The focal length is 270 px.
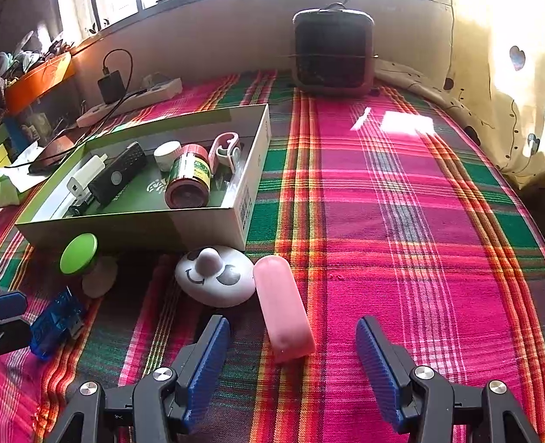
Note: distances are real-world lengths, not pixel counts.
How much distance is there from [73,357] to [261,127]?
21.1cm

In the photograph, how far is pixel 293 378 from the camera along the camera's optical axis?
0.104 m

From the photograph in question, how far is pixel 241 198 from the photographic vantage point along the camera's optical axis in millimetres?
150

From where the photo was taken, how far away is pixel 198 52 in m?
0.490

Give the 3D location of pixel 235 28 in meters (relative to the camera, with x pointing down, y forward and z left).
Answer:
(-0.407, 0.448, 0.084)

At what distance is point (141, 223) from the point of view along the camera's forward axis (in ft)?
0.489

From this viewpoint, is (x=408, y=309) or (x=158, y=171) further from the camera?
(x=158, y=171)

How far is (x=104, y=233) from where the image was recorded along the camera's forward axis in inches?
6.30

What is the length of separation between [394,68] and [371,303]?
479 mm

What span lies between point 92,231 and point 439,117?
41.2 centimetres

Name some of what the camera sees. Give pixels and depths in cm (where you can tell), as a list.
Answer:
- small heater (333, 54): 30.2 cm
- green cardboard box (205, 219): 14.2 cm
- pink case (283, 308): 10.7 cm
- blue USB meter (56, 321)

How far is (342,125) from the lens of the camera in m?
0.274

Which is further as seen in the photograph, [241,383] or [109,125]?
[109,125]

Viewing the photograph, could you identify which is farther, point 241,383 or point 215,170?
point 215,170

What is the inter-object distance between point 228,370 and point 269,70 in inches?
21.67

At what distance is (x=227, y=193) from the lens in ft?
0.658

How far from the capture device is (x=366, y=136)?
252mm

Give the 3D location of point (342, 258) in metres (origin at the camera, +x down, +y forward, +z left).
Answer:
(0.021, 0.148, -0.040)
